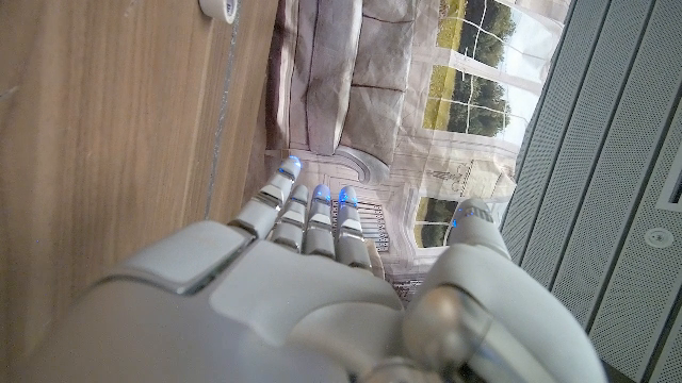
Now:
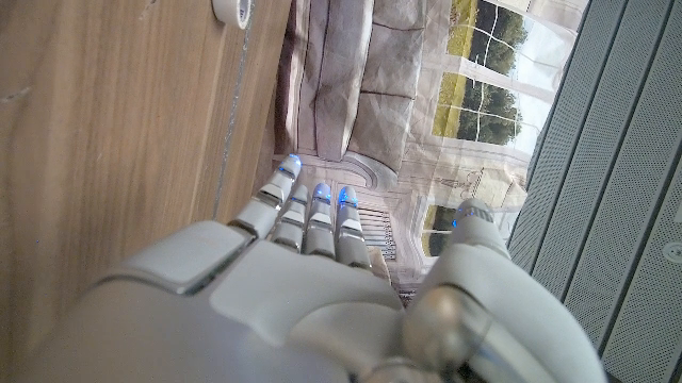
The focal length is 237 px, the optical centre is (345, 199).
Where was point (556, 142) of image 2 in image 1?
[545, 133]
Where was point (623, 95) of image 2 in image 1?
[609, 86]
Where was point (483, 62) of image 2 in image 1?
[472, 54]
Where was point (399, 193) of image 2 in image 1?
[391, 185]
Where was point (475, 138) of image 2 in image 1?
[465, 131]
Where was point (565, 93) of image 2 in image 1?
[553, 86]
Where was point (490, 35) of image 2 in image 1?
[479, 27]
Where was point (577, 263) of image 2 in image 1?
[564, 250]
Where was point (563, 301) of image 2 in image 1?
[552, 290]
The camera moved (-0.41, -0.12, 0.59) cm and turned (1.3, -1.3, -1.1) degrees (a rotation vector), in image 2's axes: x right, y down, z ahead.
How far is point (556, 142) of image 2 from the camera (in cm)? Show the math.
Match in image 1: (545, 133)
Lens distortion: small
Without the rotation = (545, 133) rotated by (-1.3, 1.3, 1.1) degrees = (554, 141)
Disparity in x = 554 − 556 = -2 px, too small to triangulate
Estimated depth ≈ 134.5 cm
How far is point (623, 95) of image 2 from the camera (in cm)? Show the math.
Match in image 1: (609, 86)
Lens distortion: small, but non-square pixels can throw off triangulation
Estimated depth ≈ 117.6 cm
